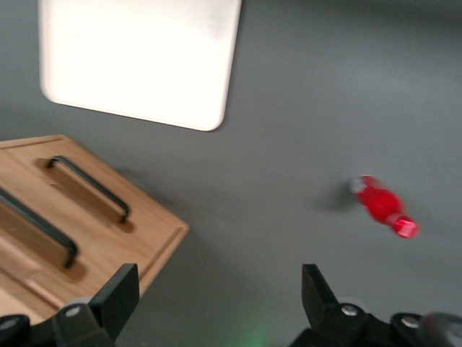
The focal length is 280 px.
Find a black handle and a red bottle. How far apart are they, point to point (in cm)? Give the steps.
Black handle: pixel (10, 202), depth: about 33.0 cm
Red bottle: pixel (385, 207), depth: about 41.3 cm
Gap across the image: about 49.5 cm
Depth gap = 41.3 - 33.0 = 8.3 cm
Straight-line distance = sqrt(gap across the image^2 + depth gap^2) = sqrt(49.5^2 + 8.3^2) = 50.2 cm
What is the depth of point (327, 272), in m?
0.606
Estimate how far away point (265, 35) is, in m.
0.501
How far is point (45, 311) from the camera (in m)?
0.297
